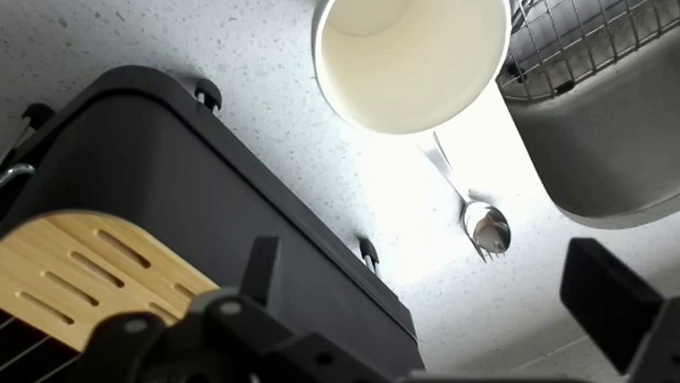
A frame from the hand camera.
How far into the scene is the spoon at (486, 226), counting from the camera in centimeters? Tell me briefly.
Roughly 44.1 cm.
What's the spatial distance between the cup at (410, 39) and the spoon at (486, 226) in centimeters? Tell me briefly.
roughly 18.9 cm
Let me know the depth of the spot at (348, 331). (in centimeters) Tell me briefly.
Approximately 29.1 cm.
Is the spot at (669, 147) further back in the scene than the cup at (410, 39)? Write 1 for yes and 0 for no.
1
